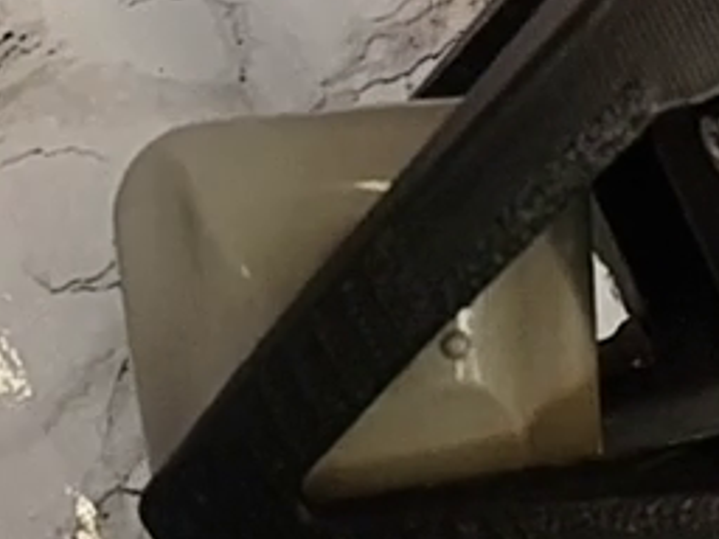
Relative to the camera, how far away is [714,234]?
0.080 meters

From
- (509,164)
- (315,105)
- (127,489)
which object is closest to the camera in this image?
(509,164)

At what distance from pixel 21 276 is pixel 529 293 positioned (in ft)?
0.359

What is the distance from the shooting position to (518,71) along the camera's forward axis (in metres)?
0.071

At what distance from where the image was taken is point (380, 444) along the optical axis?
0.289 feet

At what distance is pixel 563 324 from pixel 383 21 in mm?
126

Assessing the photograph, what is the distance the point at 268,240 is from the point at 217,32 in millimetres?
112

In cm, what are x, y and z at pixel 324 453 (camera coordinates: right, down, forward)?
(-0.3, 1.6, 8.3)

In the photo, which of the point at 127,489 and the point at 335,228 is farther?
the point at 127,489

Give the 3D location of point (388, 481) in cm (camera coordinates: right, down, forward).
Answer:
(0.3, 2.0, 8.9)

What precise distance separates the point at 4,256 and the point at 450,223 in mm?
116

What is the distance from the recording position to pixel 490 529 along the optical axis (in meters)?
0.083

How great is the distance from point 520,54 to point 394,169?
0.066 ft

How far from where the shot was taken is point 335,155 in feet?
0.295

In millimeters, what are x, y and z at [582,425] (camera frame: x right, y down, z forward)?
(23, 16, 94)

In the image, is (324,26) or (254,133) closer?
(254,133)

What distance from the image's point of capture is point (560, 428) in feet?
0.304

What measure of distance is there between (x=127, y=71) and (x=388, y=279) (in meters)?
0.121

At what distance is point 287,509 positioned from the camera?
8.4cm

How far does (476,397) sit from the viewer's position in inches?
3.53

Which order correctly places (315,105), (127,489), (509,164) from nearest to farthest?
1. (509,164)
2. (127,489)
3. (315,105)

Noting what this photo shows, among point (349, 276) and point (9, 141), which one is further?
point (9, 141)

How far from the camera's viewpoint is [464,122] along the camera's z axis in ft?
0.246
